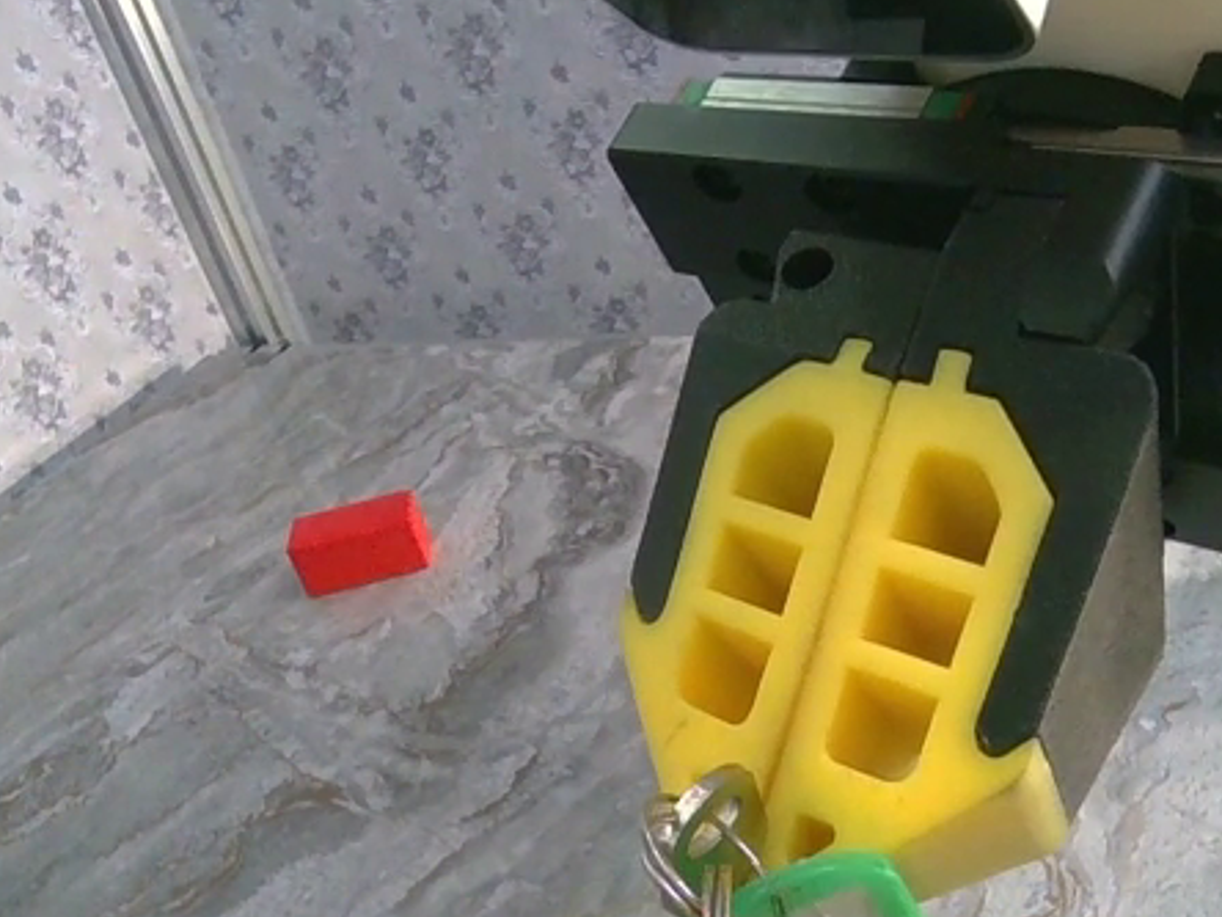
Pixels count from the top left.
### Is the red block small enough across to fit a 65 mm opening? True or false?
true

### What's the camera's distance to the red block?
About 508 mm.

### The red block — real length?
It measures roughly 63 mm.

